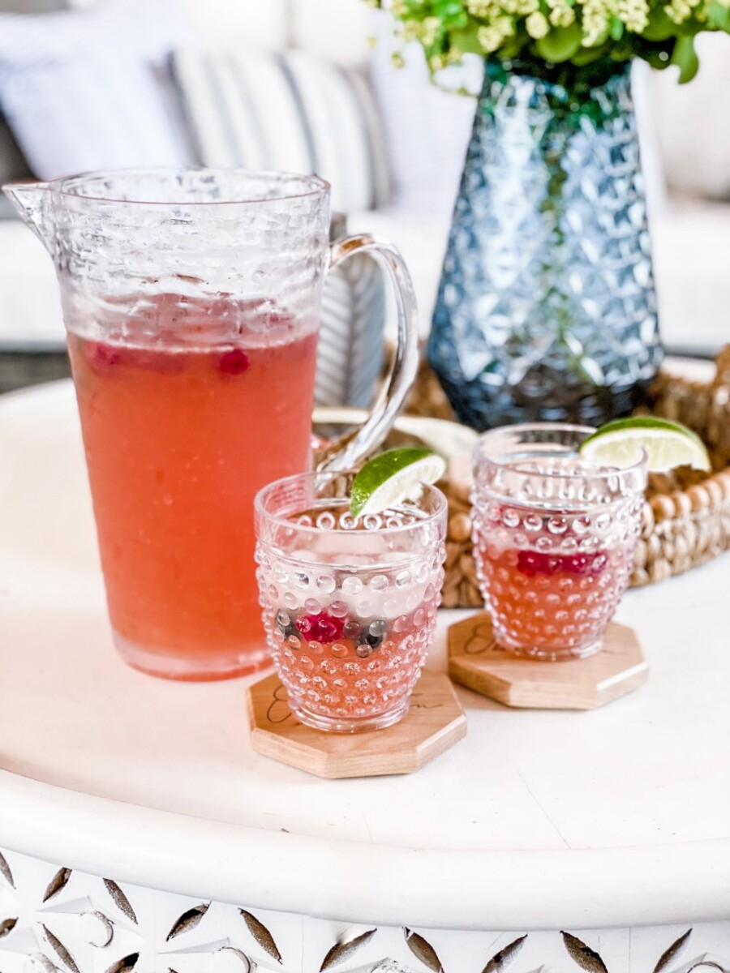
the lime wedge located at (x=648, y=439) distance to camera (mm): 902
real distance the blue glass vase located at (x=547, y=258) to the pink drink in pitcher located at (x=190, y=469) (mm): 366
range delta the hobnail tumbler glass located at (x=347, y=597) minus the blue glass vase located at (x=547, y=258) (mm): -318
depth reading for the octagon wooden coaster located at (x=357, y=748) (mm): 798
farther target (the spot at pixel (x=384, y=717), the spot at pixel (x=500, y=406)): spot at pixel (x=500, y=406)
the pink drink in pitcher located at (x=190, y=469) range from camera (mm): 838
